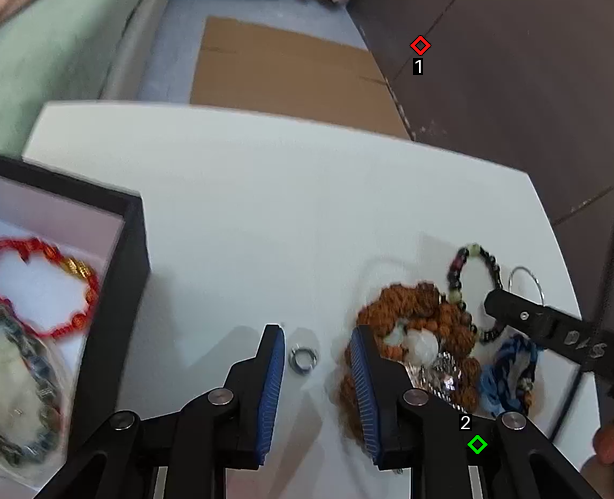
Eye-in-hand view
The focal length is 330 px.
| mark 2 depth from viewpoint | 5.9 centimeters |
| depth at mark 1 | 90.3 centimeters |
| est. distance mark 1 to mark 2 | 116.4 centimeters |
